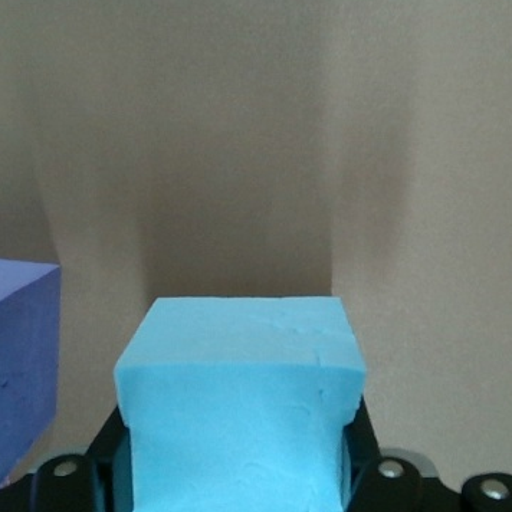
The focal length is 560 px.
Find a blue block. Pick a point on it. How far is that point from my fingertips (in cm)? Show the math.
Where the fingertips would meet: at (242, 439), depth ~ 16.4 cm
Blue block: at (239, 389), depth ~ 13.7 cm
Ahead = object depth - fingertip depth = 13.7 - 16.4 = -2.7 cm
Right of the fingertips ~ 0.1 cm
Down from the fingertips ~ -2.3 cm
Total distance = sqrt(ahead**2 + right**2 + down**2) = sqrt((-2.7)**2 + 0.1**2 + (-2.3)**2) = 3.5 cm
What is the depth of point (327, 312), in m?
0.176
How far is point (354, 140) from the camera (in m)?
0.194
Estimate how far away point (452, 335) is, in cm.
20.5
